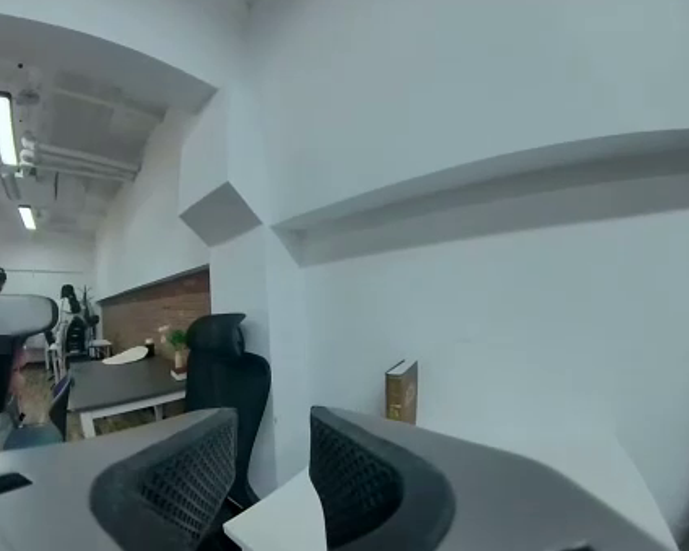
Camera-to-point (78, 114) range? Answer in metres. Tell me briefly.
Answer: Depth: 1.245 meters.
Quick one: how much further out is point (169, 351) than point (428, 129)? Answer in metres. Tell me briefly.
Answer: Roughly 0.941 meters.
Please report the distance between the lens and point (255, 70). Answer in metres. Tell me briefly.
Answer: Its depth is about 0.981 meters.
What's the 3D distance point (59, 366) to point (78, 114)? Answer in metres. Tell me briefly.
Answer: I'd say 2.715 meters.
